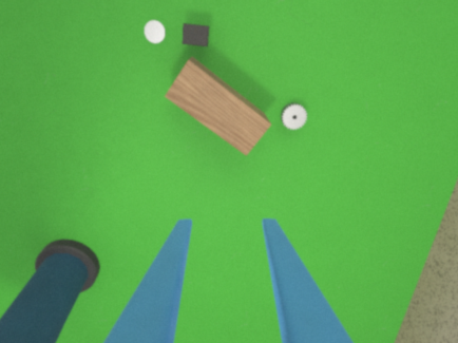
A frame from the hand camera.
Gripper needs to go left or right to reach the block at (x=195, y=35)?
left
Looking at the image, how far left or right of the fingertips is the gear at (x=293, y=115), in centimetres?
8.7 centimetres to the right
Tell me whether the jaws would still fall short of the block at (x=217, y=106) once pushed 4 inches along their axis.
yes
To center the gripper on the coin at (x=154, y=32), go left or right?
left
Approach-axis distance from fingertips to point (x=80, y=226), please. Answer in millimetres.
approx. 290 millimetres
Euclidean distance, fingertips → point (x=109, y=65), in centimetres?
approx. 33.0 centimetres
